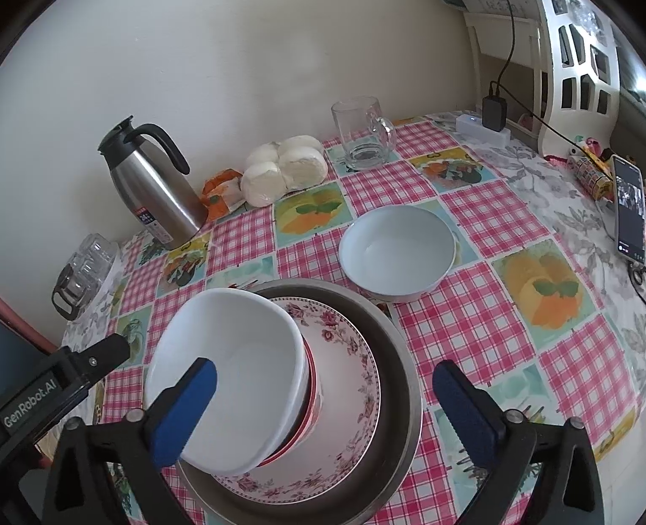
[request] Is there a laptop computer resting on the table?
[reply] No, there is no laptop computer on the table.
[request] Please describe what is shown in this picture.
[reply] The picture shows a table with a checkered, fruit-patterned covering that holds bowls, a floral plate in a metal pan, a steel jug and glass mugs, with black gripper parts in the foreground.
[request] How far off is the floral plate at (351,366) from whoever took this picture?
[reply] 19.5 centimetres.
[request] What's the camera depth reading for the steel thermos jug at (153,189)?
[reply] Around 38.3 centimetres.
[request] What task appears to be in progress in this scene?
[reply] Dishes appear to be being stacked or sorted on a table.
